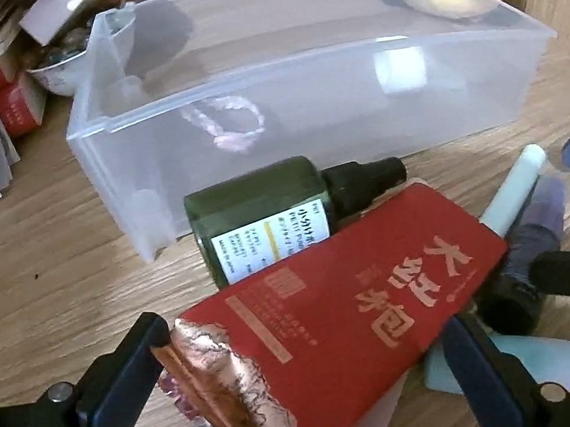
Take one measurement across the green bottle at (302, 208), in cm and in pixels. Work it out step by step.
Actual span ≈ 3.5 cm
Edges: (282, 160), (316, 242)
Span in the image = √((316 - 282)² + (242 - 160)²) = 89 px
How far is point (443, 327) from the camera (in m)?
0.106
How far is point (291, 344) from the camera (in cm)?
9.8
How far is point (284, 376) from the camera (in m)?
0.090
